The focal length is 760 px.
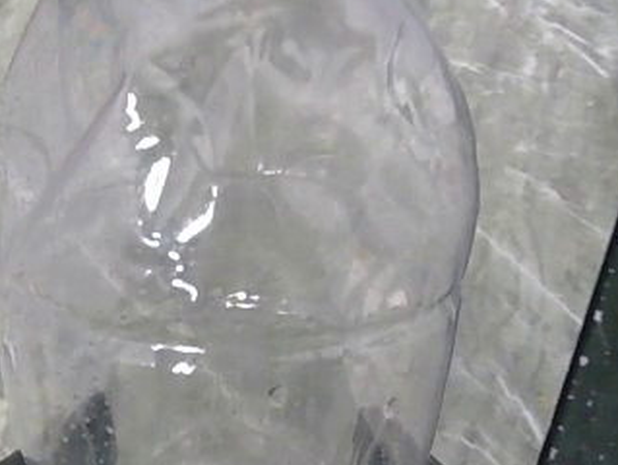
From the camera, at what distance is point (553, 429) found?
0.997 ft

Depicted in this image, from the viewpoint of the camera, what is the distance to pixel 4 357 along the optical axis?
0.297m

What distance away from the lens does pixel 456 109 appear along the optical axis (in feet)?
1.158

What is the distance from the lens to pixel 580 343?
31.8cm

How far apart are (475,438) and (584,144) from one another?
5.60 inches

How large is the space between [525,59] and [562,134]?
40 millimetres

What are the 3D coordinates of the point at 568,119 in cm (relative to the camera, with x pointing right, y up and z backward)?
(11.6, 5.0, -35.4)

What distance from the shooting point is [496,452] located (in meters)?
0.299

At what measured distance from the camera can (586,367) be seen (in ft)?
1.028

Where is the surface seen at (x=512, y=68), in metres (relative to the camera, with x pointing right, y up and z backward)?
(0.092, 0.073, -0.361)

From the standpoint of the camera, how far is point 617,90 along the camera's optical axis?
36.1cm

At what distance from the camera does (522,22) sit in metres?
0.370

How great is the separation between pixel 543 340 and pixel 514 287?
0.025 metres

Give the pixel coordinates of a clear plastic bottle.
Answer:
(239, 307)
